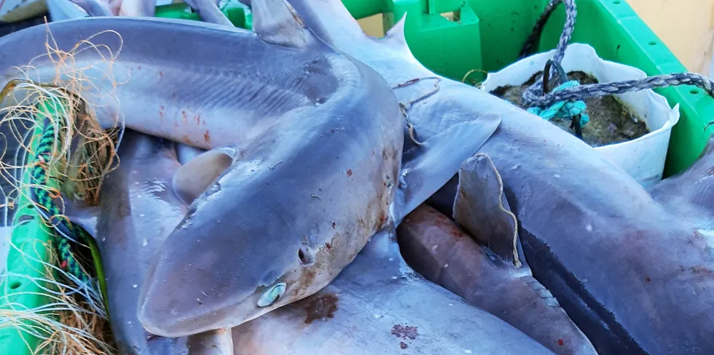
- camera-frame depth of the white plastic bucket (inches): 39.5
